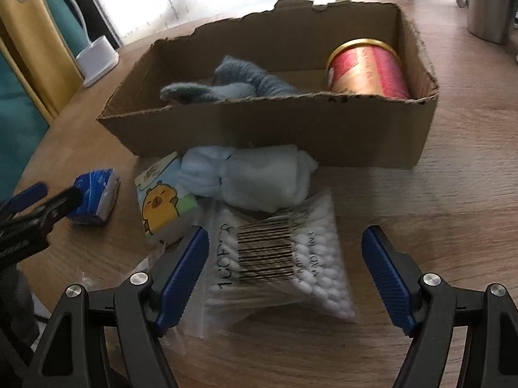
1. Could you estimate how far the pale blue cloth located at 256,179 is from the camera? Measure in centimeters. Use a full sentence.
The distance from the camera to the pale blue cloth located at 256,179 is 13.5 cm.
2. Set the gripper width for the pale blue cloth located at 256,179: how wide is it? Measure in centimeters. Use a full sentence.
Edge to edge, the pale blue cloth located at 256,179 spans 3.8 cm.
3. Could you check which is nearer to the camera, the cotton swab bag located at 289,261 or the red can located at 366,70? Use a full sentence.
Of the cotton swab bag located at 289,261 and the red can located at 366,70, the lower depth value goes to the cotton swab bag.
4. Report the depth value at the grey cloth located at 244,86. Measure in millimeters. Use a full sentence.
The grey cloth located at 244,86 lies at roughly 173 mm from the camera.
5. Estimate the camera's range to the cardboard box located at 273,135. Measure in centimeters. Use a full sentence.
Measured from the camera, the cardboard box located at 273,135 is 15.4 cm away.
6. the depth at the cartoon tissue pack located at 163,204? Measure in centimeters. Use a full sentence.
Measured from the camera, the cartoon tissue pack located at 163,204 is 15.7 cm away.
